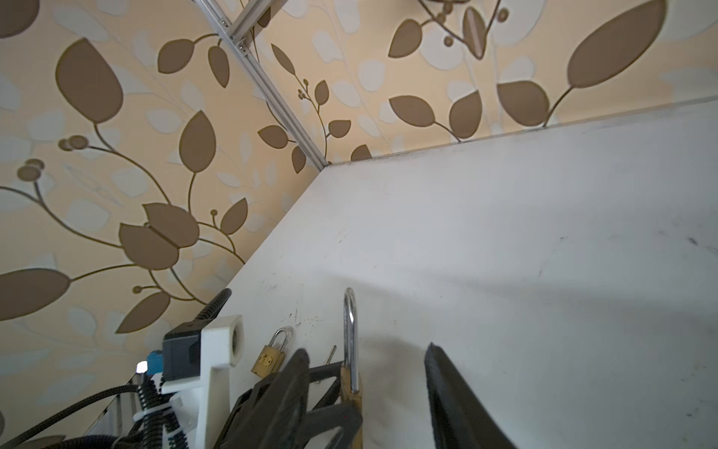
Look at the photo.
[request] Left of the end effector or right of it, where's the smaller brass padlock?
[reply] left
